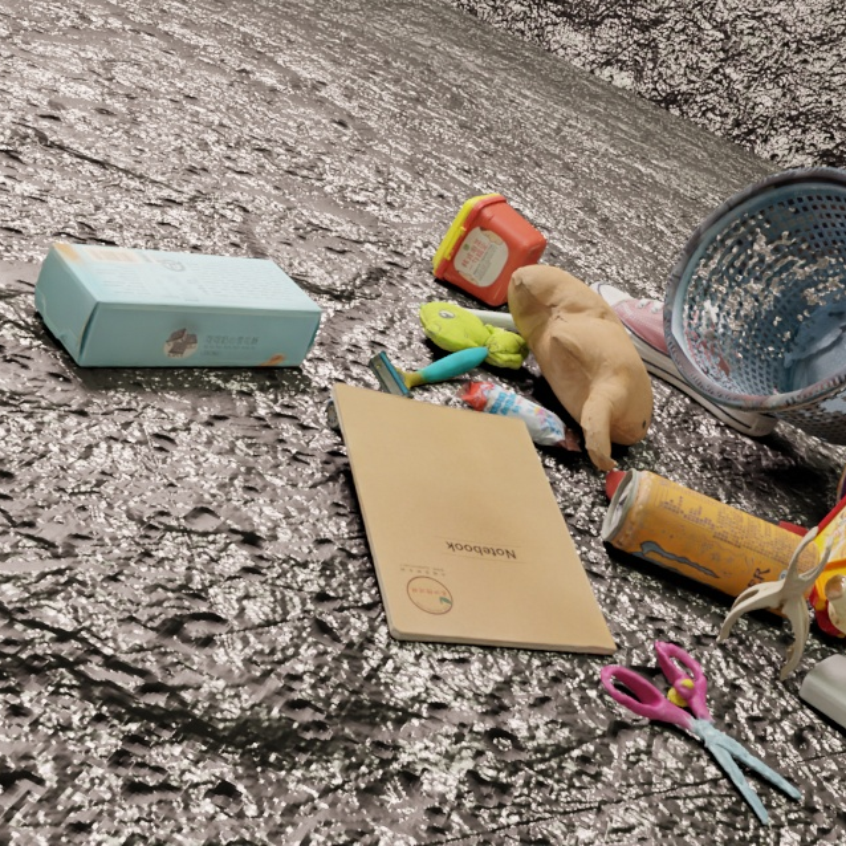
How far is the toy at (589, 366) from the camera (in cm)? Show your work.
Endpoints: (531, 264), (635, 444)
True size ~ 16.9 cm
Size in pixels = sqrt((635 - 531)**2 + (444 - 264)**2) = 208 px
Focal length ~ 1220 px
Depth = focal length * true size / size in pixels = 1220 * 16.9 / 208 = 99.1 cm
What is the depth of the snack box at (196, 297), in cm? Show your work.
Endpoints: (34, 303), (320, 321)
True size ~ 19.5 cm
Size in pixels = sqrt((320 - 34)**2 + (321 - 303)**2) = 287 px
Depth = focal length * true size / size in pixels = 1220 * 19.5 / 287 = 82.9 cm
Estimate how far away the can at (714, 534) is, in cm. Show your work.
Endpoints: (607, 481), (793, 554)
True size ~ 14.0 cm
Size in pixels = sqrt((793 - 607)**2 + (554 - 481)**2) = 200 px
Depth = focal length * true size / size in pixels = 1220 * 14.0 / 200 = 85.4 cm
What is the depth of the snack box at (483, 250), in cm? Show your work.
Endpoints: (505, 197), (452, 285)
True size ~ 9.8 cm
Size in pixels = sqrt((505 - 452)**2 + (285 - 197)**2) = 103 px
Depth = focal length * true size / size in pixels = 1220 * 9.8 / 103 = 116.1 cm
